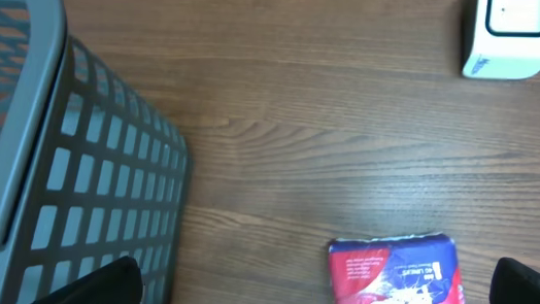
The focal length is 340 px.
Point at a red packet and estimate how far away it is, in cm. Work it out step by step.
Location: (397, 285)
Endpoints: (334, 295), (462, 287)
Span in the image = sqrt((462 - 334)**2 + (295 - 287)**2) = 128 px
Actual span ~ 13.1 cm
Distance = focal length * actual span / span in the image = 340 * 13.1 / 128 = 34.8 cm
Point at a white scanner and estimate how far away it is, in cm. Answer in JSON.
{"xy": [510, 19], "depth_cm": 37.2}
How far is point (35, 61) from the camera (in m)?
0.175
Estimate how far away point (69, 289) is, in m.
0.073
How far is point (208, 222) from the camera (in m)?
0.435
